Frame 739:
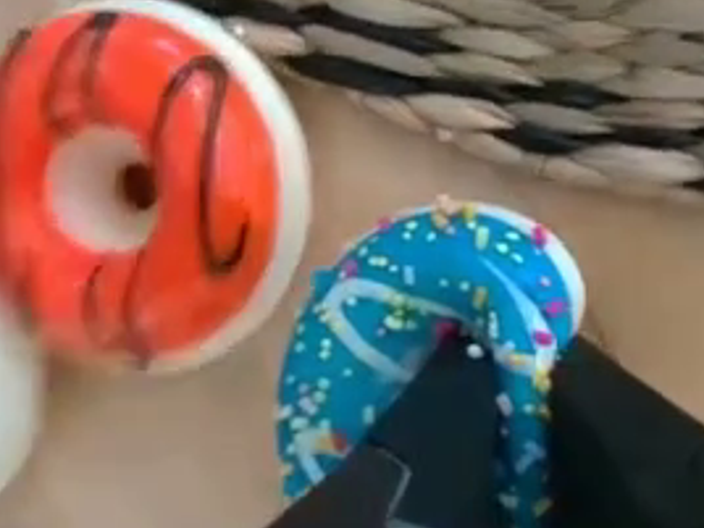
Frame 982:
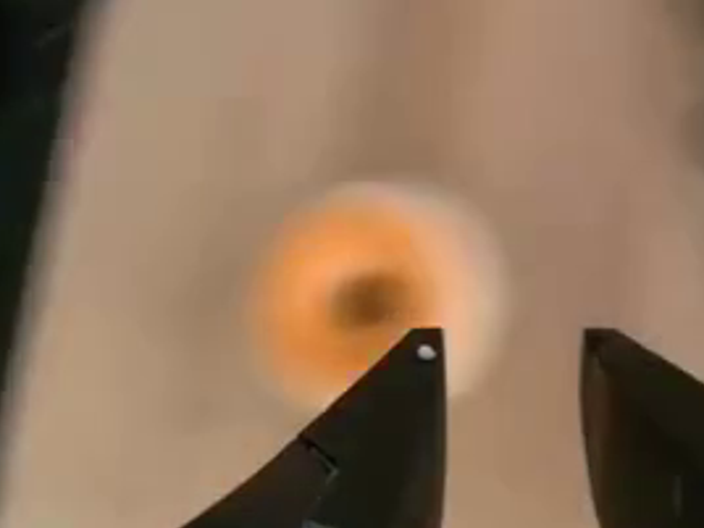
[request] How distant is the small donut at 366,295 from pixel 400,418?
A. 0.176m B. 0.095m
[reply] B
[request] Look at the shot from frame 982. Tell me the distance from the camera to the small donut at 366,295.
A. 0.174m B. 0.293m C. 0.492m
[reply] A
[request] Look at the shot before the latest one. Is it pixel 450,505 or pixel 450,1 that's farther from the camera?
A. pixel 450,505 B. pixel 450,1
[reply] B
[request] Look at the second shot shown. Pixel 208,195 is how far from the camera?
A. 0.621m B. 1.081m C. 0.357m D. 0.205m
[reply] D
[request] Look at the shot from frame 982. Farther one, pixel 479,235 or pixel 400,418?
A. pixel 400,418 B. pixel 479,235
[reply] B
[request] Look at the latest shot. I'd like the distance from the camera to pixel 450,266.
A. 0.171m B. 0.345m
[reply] A
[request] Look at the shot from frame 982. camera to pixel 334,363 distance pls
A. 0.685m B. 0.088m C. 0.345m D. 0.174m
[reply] D
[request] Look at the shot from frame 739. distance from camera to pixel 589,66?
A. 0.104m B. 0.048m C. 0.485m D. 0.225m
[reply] A
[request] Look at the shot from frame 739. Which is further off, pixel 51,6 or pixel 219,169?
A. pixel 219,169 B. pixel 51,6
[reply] B
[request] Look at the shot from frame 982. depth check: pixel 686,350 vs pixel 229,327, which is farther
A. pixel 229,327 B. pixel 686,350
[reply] A
